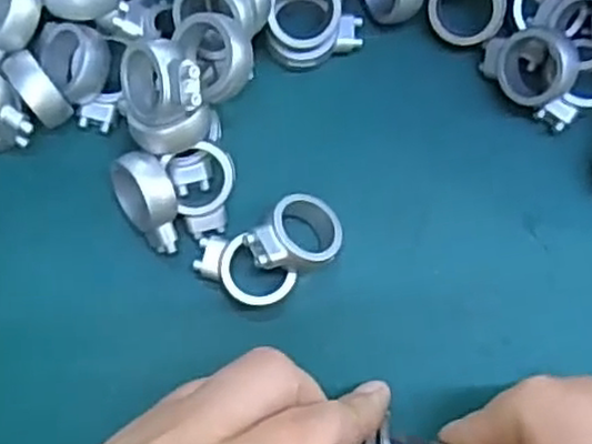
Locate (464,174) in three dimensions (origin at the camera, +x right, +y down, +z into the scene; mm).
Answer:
(59, -16, 271)

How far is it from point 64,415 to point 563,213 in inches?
7.25

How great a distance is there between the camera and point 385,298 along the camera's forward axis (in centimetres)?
26.4

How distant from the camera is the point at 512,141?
0.908ft

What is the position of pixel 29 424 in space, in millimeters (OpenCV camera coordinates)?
(-87, 67, 252)

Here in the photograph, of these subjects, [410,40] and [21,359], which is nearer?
[21,359]

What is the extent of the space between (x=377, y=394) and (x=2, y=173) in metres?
0.15

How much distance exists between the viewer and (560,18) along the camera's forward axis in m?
0.27

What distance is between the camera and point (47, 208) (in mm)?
266

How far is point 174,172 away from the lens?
0.862 ft

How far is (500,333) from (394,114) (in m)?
0.08

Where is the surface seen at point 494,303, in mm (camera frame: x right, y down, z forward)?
(69, 28, 268)

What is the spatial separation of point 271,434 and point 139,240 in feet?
0.29

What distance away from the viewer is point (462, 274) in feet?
0.88

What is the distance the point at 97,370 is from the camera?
254 mm

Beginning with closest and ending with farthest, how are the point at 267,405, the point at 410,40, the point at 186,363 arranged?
the point at 267,405 → the point at 186,363 → the point at 410,40

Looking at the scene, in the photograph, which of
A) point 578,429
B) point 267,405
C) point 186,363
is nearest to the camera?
point 578,429

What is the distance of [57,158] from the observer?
268mm

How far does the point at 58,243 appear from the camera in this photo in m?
0.26

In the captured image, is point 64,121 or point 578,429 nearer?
point 578,429

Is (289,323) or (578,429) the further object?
(289,323)

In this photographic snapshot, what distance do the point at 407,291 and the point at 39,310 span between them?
12.5cm

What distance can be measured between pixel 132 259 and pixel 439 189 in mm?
108
